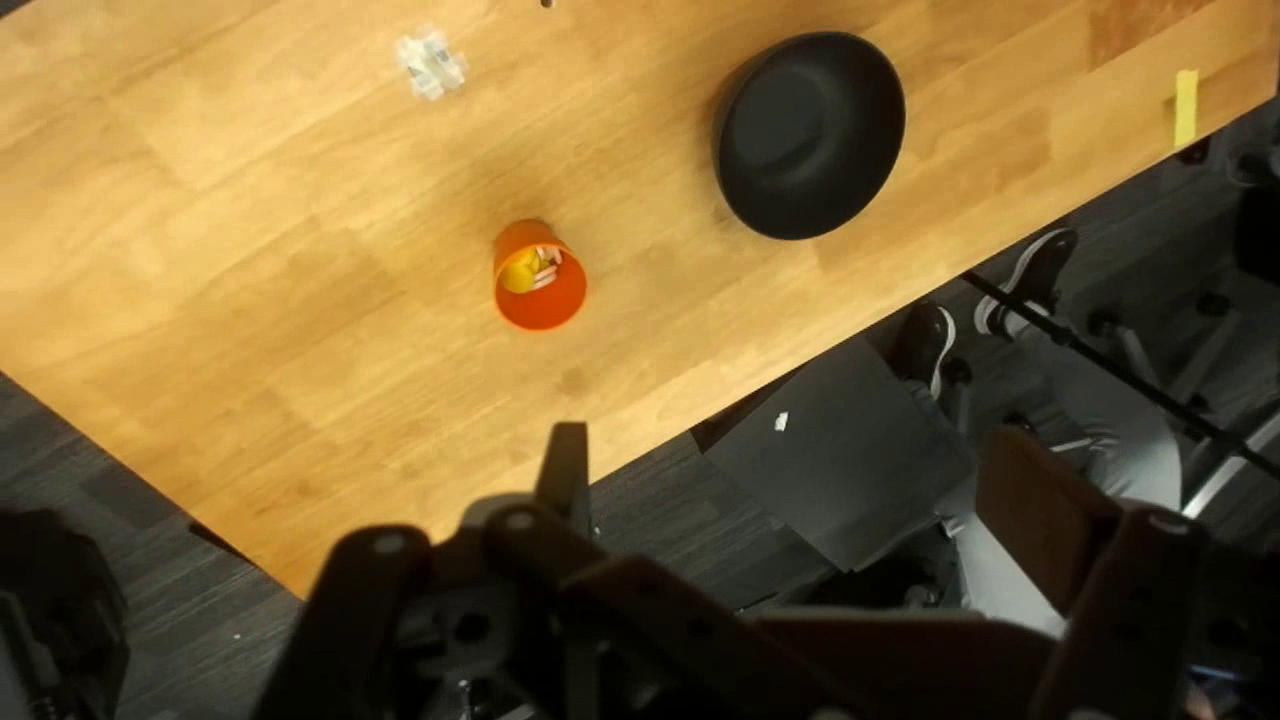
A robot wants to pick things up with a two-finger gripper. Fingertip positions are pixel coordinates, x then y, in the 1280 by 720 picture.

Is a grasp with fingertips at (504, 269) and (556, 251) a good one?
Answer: No

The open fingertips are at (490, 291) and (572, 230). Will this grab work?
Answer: Yes

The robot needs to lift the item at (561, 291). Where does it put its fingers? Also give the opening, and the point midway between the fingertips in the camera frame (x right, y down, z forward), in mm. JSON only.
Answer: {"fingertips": [[480, 278], [579, 243]], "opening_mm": 90, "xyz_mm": [-97, -89, 633]}

